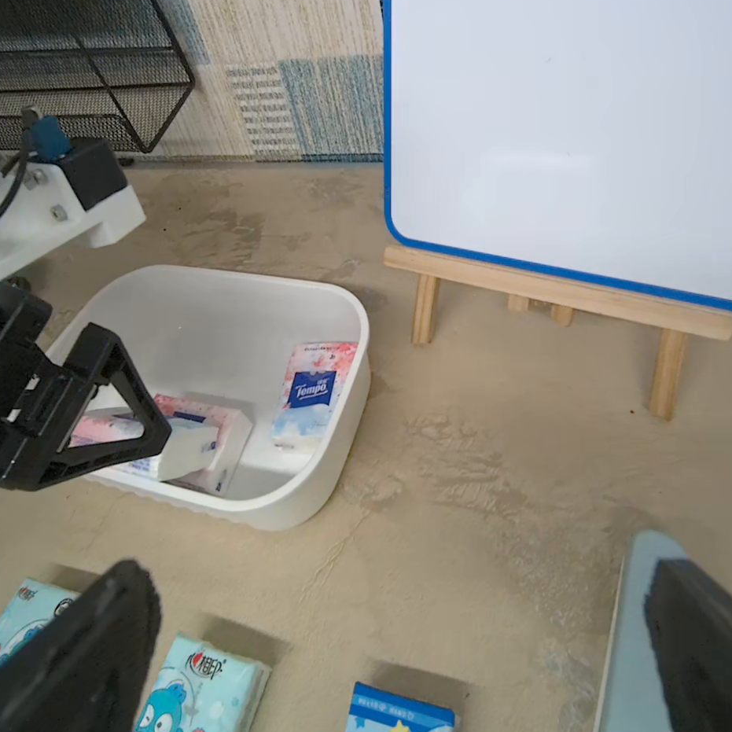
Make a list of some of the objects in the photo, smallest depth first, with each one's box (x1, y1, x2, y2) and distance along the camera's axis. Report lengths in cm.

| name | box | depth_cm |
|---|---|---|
| pink tissue pack | [271, 342, 358, 447] | 39.4 |
| white plastic bin | [48, 265, 370, 531] | 47.0 |

